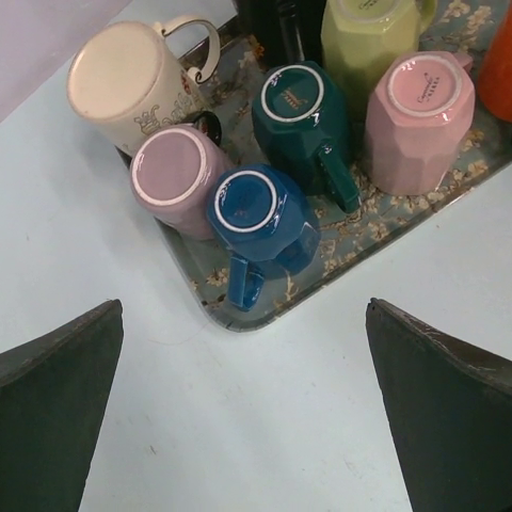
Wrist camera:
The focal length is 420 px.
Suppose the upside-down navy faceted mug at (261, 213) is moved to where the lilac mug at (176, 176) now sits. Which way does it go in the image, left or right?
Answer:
Left
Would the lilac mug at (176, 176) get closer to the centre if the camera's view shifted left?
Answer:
Yes
